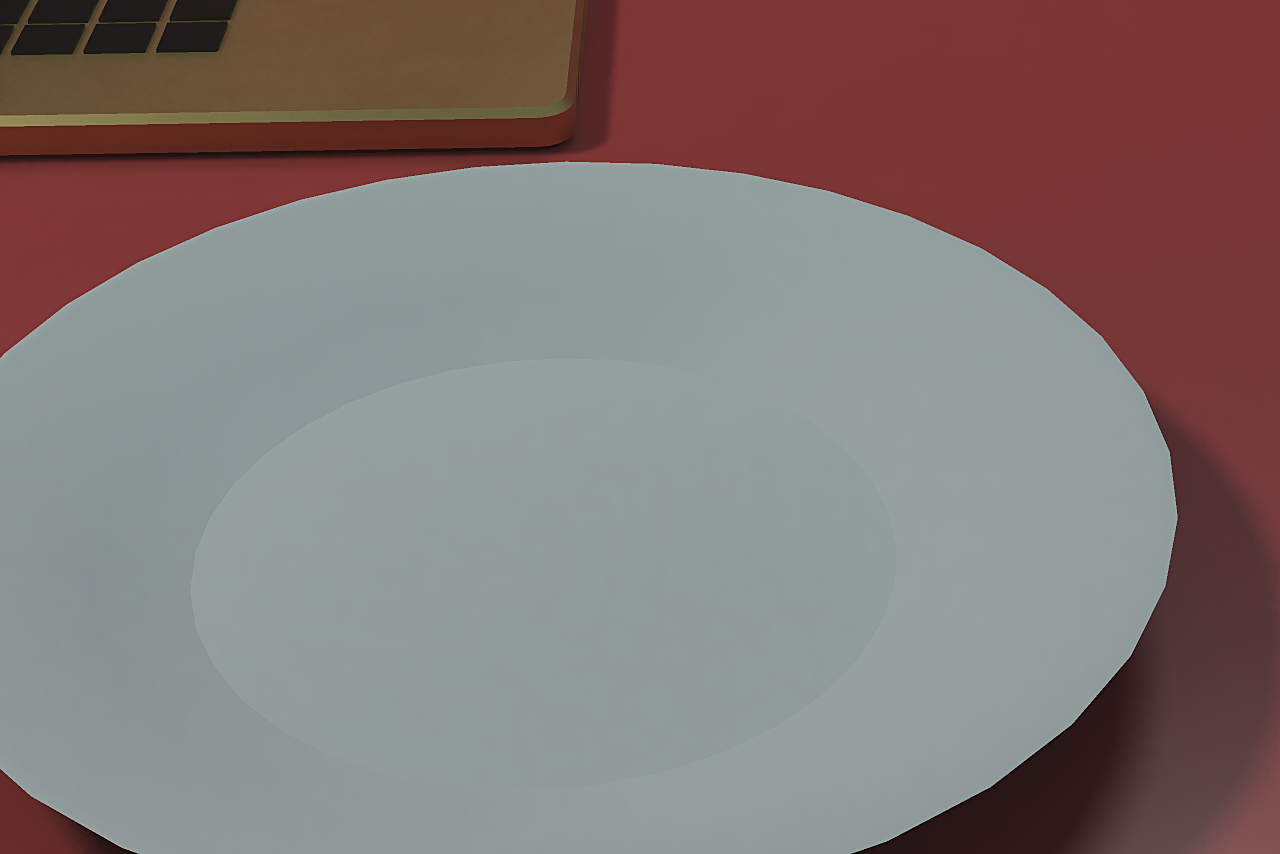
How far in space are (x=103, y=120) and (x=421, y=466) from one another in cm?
16.8

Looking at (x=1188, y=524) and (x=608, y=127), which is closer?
(x=1188, y=524)

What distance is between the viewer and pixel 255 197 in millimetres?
592

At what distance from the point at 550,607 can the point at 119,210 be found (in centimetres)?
19.5

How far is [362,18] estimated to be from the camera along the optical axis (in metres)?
0.65

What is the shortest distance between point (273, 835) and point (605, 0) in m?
0.35

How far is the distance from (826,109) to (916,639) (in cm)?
22.0

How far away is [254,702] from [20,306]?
0.527 ft

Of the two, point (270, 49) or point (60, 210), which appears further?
point (270, 49)

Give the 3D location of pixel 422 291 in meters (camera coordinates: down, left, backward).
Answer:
(-0.029, 0.047, -0.531)

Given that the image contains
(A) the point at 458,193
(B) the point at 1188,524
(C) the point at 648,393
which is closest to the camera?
(B) the point at 1188,524

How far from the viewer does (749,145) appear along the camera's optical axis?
0.61m

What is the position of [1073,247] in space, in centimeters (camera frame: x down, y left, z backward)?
(-4.1, -9.9, -56.1)

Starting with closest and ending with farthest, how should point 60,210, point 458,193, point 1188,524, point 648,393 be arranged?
point 1188,524 < point 648,393 < point 458,193 < point 60,210

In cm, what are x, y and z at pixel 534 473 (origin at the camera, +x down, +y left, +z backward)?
(0.9, 2.1, -48.7)

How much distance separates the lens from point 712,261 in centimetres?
53.2

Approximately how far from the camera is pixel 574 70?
62.0cm

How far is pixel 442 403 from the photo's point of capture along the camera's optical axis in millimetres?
508

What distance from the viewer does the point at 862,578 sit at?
456 mm

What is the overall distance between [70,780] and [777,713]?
4.73 inches

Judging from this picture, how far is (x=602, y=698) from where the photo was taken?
43.0cm

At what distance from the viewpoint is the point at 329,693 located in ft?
1.42

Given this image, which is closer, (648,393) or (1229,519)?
(1229,519)
